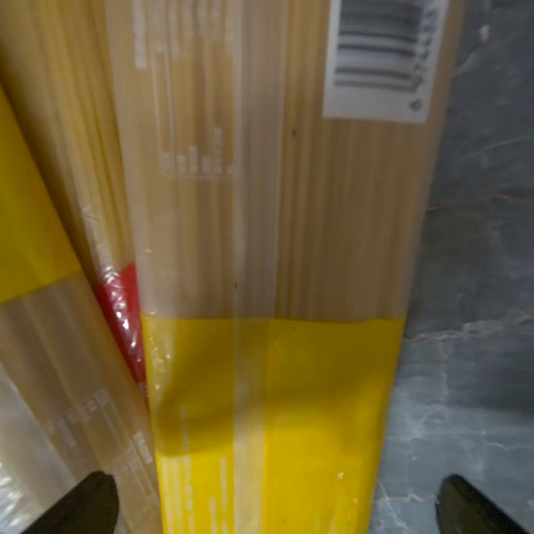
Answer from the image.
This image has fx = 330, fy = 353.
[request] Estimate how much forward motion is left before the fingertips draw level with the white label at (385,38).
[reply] 2.3 centimetres
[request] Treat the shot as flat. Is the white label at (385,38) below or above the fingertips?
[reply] above
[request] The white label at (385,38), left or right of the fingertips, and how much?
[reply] 2.4 centimetres to the right
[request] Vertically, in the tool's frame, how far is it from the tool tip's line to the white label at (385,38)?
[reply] 10.1 centimetres up
